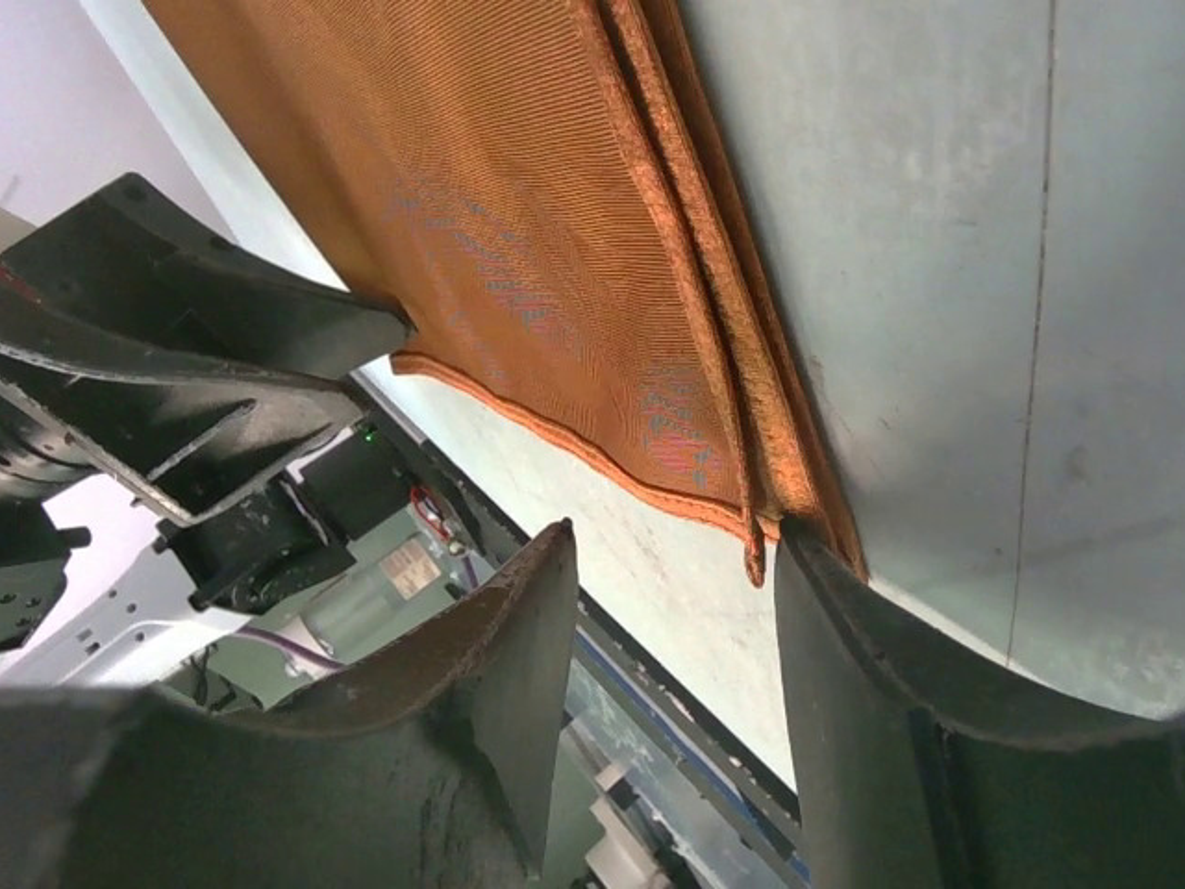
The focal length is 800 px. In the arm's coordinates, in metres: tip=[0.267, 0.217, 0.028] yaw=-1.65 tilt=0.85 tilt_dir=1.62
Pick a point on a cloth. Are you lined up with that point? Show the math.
Cloth: pixel (478, 137)
Going straight down, the gripper lands at: (725, 496)
Gap right in the image ≈ -0.073 m
Gap up in the image ≈ 0.039 m
Image right, in the arm's axes = (cos(yaw), sin(yaw)) = (cos(-1.65), sin(-1.65)) = (-0.079, -0.997)
Image up, in the arm's axes = (-sin(yaw), cos(yaw)) = (0.997, -0.079)
Move = gap right * image right + gap up * image up = -0.073 * (-0.079, -0.997) + 0.039 * (0.997, -0.079) = (0.045, 0.070) m
New position = tip + move = (0.267, 0.217) + (0.045, 0.070) = (0.312, 0.287) m
Length of the move = sqrt(0.045^2 + 0.070^2) = 0.083 m
Lined up (within 0.02 m)? 0.083 >= 0.02, so no
